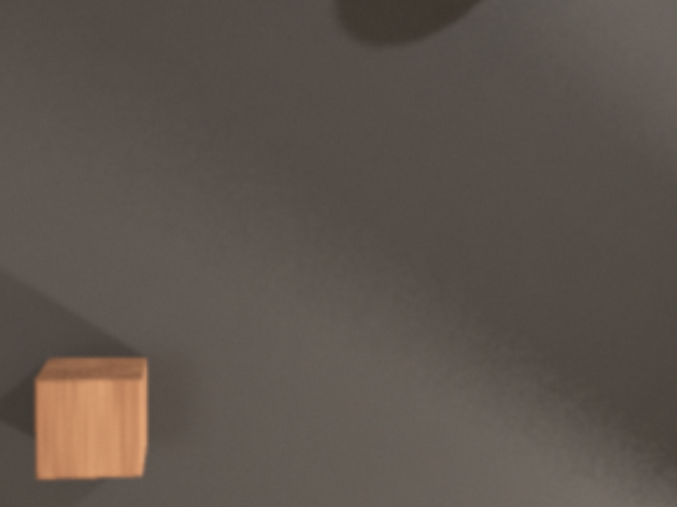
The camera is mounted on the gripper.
* **3D distance between the block at 91,417 and the point at 210,431:** 0.035 meters
* **the block at 91,417 observed depth:** 0.192 meters
* **lens-to-point at 210,431 distance:** 0.219 meters
* **viewer distance to the point at 110,10:** 0.206 meters
* **sensor-to-point at 636,89 distance:** 0.228 meters
* **the point at 68,438 depth from viewpoint:** 0.192 meters
